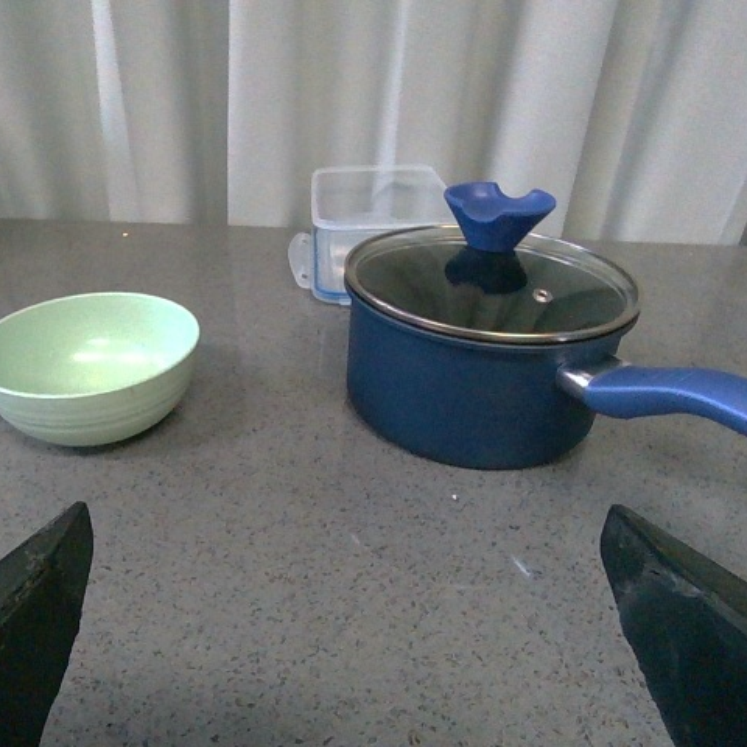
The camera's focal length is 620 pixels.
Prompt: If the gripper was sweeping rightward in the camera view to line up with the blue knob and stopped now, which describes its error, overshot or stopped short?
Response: Stopped short.

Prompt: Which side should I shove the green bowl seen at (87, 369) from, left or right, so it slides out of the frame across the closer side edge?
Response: Right.

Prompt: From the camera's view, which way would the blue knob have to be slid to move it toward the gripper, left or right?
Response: Left.

